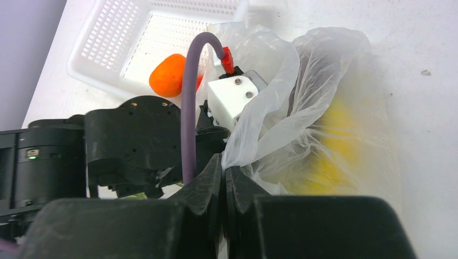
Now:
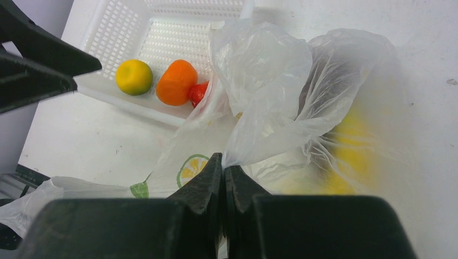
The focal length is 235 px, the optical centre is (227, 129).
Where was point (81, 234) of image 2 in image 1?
on the gripper
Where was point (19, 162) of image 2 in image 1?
hidden
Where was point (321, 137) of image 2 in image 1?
[309, 128]
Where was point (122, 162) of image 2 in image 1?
hidden
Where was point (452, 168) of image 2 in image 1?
[429, 152]
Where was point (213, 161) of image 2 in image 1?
on the gripper
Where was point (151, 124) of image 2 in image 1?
hidden
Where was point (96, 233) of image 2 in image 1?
on the gripper
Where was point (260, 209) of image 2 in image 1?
on the gripper
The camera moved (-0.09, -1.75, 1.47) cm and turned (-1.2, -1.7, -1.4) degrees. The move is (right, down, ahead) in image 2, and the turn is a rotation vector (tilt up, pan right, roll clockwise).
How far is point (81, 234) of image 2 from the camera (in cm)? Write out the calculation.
In image 1: it moves with the camera, so can't triangulate
Depth: about 2.9 cm
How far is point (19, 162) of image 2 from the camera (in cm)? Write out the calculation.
In image 1: hidden, so can't triangulate
Depth: about 65.4 cm
